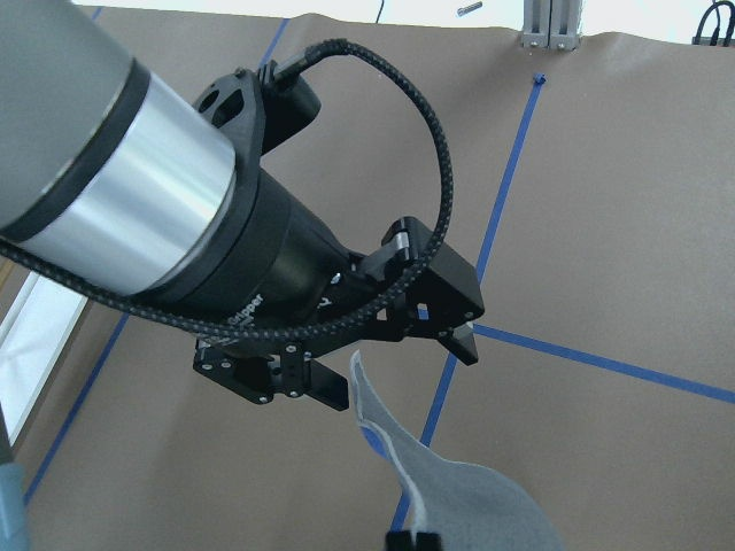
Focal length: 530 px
How far off is the spot at (x=116, y=204) from whoever took this picture? In millimeters, please. Just the number. -> 159
the depth at the spot at (x=712, y=62)? In millimeters, please. Just the number. -> 599
Is it the spot at (x=314, y=459) or the spot at (x=201, y=203) that's farther from the camera? -> spot at (x=314, y=459)
the depth at the spot at (x=129, y=458)? In millimeters, please. Just the number. -> 578
Is the spot at (x=286, y=246) nearer the camera than the spot at (x=74, y=418), or is it the reverse? -> spot at (x=286, y=246)
